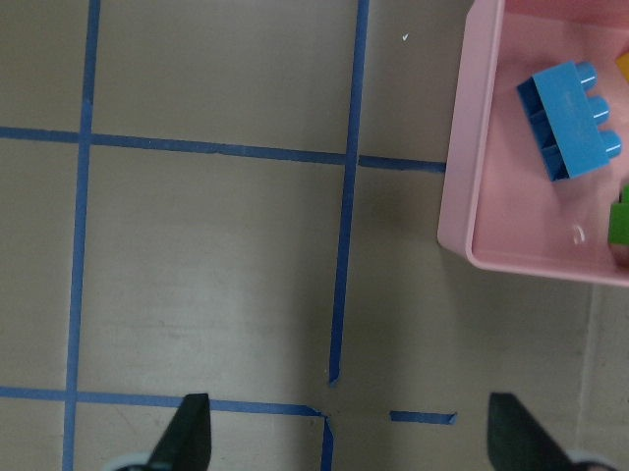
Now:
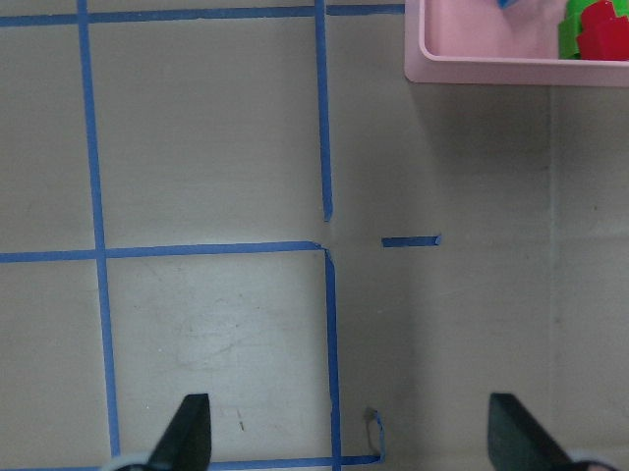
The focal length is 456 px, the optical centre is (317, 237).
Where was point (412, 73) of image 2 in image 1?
[445, 242]
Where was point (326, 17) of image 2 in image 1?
[357, 167]
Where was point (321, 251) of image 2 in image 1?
[321, 418]
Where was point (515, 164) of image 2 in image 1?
[546, 346]
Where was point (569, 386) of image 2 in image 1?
out of view
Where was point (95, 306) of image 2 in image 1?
[58, 454]
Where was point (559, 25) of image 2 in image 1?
[613, 205]
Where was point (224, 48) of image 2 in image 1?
[239, 185]
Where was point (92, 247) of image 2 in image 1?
[62, 388]
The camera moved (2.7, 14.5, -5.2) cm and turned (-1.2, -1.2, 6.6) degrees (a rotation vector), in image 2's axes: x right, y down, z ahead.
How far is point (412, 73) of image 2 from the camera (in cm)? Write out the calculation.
In image 1: (445, 242)
Lens distortion: small
With the camera's turn undone = (445, 242) rotated by (1.2, 1.2, -6.6) degrees = (455, 217)
Shift in y = 217 - 73 = 144 px
Pixels from centre = 217 - 237 = -20 px
Depth = (focal length · move down - pixels from centre · move ahead) / shift = (456 · 14.5 - (-20) · (-5.2)) / 144 = (6612 - 104) / 144 = 6508 / 144 = 45.2 cm
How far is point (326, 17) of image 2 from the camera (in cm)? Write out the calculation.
In image 1: (357, 167)
Lens distortion: small
With the camera's turn undone = (357, 167) rotated by (1.2, 1.2, -6.6) degrees = (358, 152)
Shift in y = 152 - 17 = 135 px
Pixels from centre = 152 - 237 = -85 px
Depth = (focal length · move down - pixels from centre · move ahead) / shift = (456 · 14.5 - (-85) · (-5.2)) / 135 = (6612 - 442) / 135 = 6170 / 135 = 45.7 cm
